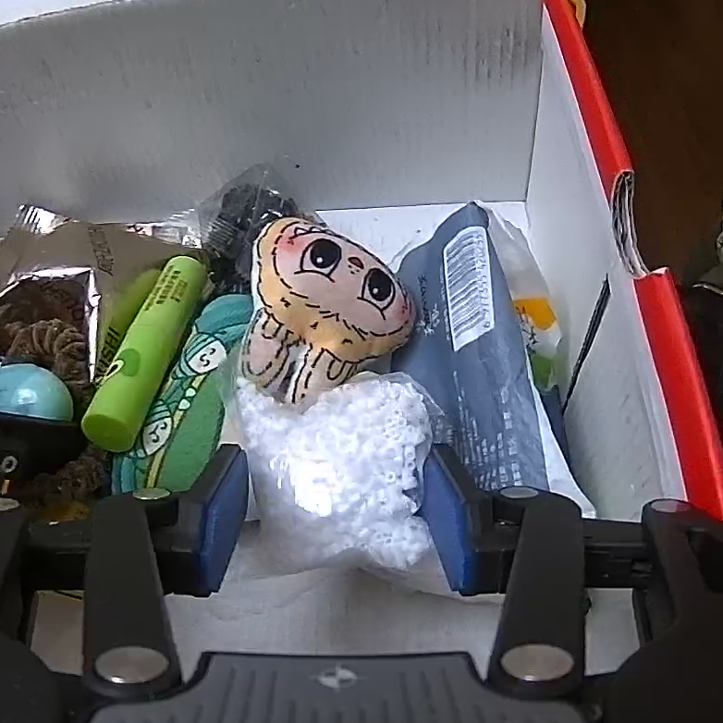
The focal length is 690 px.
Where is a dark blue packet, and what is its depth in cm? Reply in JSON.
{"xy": [482, 327], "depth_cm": 17.7}
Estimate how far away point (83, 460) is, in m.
0.19
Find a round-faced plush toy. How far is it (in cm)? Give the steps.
Location: (334, 309)
Edge pixels: (255, 306), (412, 325)
Apparent size = √((412 - 255)² + (325 - 306)²) = 158 px
Real size ≈ 4.5 cm
Depth = focal length · real size / apparent size = 690 · 4.5 / 158 = 19.7 cm
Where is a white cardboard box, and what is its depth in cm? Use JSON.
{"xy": [251, 68], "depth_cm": 23.6}
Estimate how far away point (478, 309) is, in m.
0.18
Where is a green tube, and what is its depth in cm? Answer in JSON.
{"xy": [149, 346], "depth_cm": 21.0}
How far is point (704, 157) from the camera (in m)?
1.28
